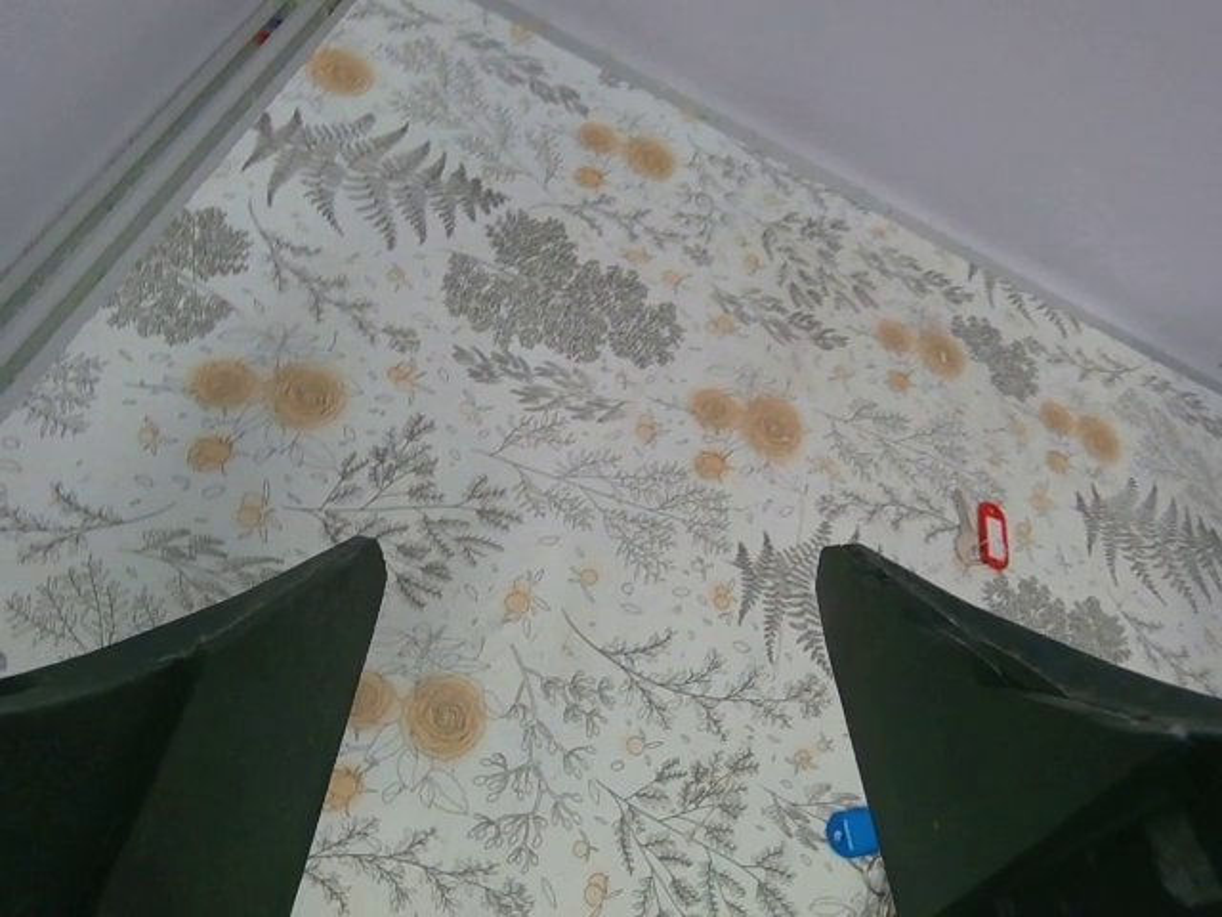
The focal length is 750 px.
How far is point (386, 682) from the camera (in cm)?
35.1
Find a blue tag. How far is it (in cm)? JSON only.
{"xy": [850, 830], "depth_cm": 38.9}
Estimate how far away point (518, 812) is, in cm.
34.7
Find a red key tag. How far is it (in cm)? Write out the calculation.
Pixel: (995, 533)
Edges: (991, 502), (996, 567)
Size in the image = √((996 − 991)² + (567 − 502)²) = 65 px
Real size ≈ 4.6 cm
Distance from the camera = focal length × real size ÷ size in the image = 750 × 4.6 ÷ 65 = 53.1 cm
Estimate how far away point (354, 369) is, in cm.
40.6
